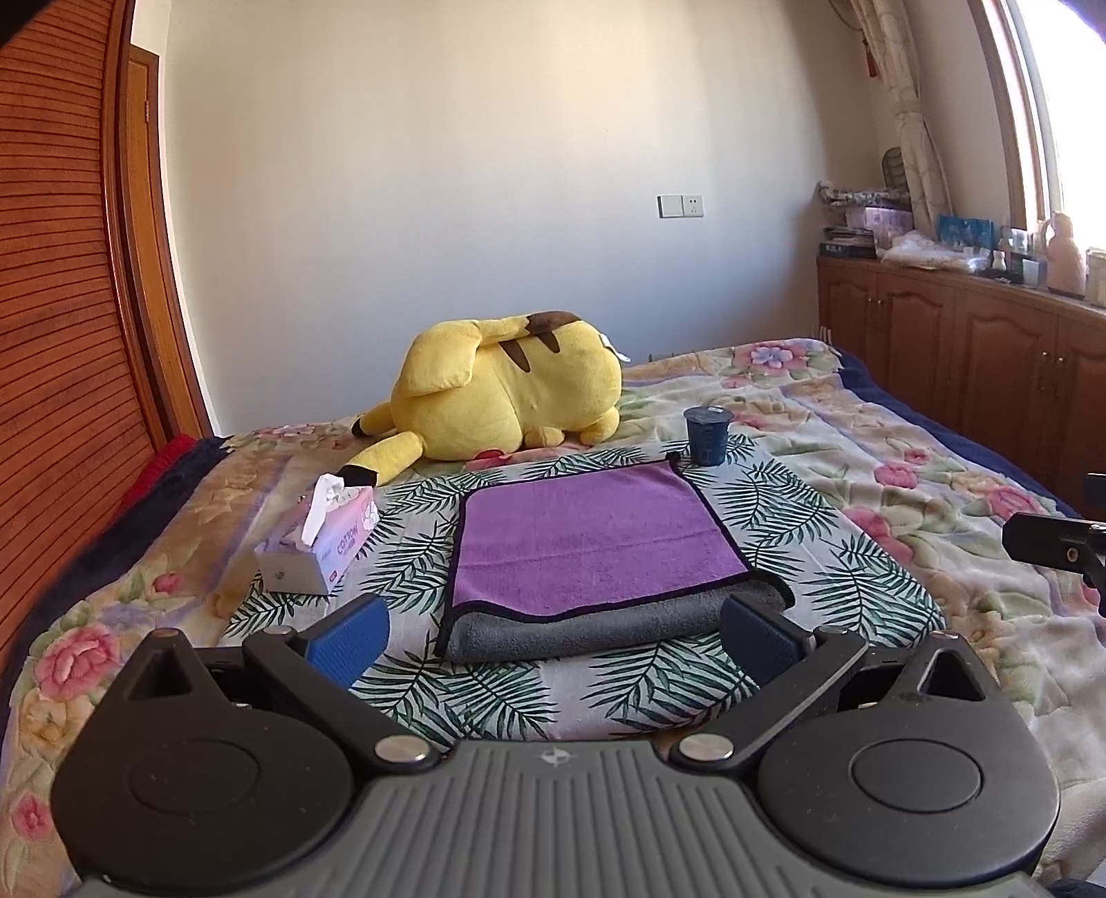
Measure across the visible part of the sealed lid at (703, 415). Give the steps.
Actual size ≈ 6.6 cm
Edges: (683, 415), (733, 415)
Size in pixels = 733 − 683 = 50 px
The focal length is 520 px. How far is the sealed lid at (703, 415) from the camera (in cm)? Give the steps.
Distance from the camera = focal length × actual size ÷ size in pixels = 520 × 6.6 ÷ 50 = 68.6 cm
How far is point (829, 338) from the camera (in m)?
1.715
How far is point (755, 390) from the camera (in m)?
0.963
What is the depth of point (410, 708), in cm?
34.1
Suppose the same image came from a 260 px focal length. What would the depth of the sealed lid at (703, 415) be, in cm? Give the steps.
Distance from the camera = focal length × actual size ÷ size in pixels = 260 × 6.6 ÷ 50 = 34.3 cm
